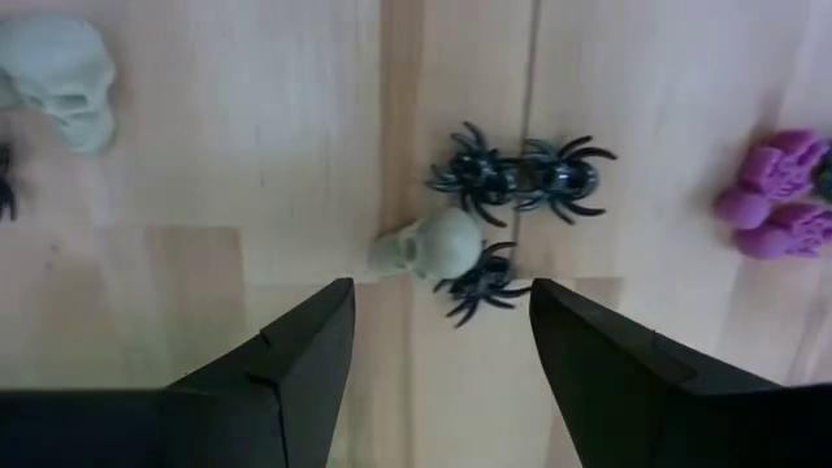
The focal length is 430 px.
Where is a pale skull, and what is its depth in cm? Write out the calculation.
Pixel: (432, 251)
Edge pixels: (414, 224), (436, 278)
Span in the image = √((436 - 414)² + (278 - 224)²) = 58 px
True span ≈ 1.8 cm
Depth = focal length · true span / span in the image = 430 · 1.8 / 58 = 13.3 cm
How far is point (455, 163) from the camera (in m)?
0.13
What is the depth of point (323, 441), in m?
0.08
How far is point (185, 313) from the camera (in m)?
0.14
